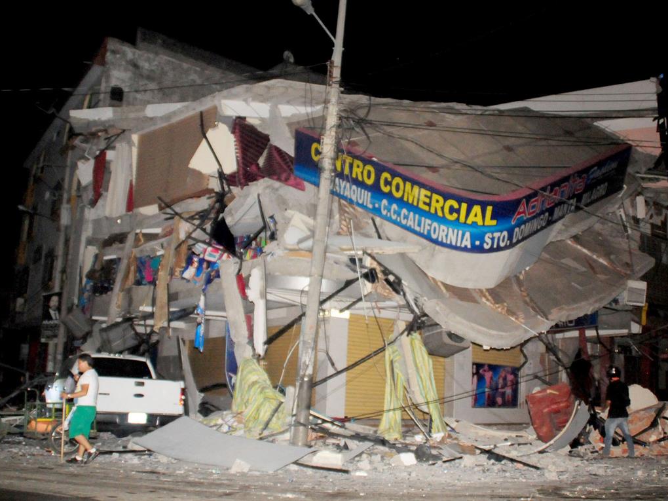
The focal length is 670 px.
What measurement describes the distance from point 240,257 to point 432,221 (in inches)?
176

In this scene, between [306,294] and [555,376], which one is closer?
[306,294]

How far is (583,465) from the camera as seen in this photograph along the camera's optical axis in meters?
11.1

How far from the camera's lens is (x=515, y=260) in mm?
13884

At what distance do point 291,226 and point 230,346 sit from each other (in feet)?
10.3

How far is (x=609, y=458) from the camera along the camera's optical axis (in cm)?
1243

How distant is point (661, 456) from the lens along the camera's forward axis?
13209 mm

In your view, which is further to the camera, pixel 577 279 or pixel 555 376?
pixel 555 376

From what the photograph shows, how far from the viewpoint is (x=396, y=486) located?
859 centimetres

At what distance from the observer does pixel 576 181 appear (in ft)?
50.1

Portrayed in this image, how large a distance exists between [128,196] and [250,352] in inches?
297

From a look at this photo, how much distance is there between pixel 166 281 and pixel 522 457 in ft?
29.4

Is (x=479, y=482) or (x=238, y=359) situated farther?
(x=238, y=359)

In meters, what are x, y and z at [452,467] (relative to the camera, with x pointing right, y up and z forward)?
(1.88, -3.45, 10.53)

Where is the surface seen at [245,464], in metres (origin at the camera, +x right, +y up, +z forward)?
(-1.25, -3.04, 9.50)

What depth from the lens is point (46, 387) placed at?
14.2m

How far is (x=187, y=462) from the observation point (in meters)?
10.3

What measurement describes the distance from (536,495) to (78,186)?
21.3 metres

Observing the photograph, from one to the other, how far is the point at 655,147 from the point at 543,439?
26.3 ft

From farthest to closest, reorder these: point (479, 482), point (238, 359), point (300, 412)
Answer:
1. point (238, 359)
2. point (300, 412)
3. point (479, 482)

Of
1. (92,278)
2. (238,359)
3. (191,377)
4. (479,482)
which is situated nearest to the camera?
(479,482)

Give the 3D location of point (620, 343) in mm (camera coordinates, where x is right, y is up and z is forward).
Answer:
(8509, -2762, 19498)

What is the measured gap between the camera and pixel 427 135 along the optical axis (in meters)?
15.1
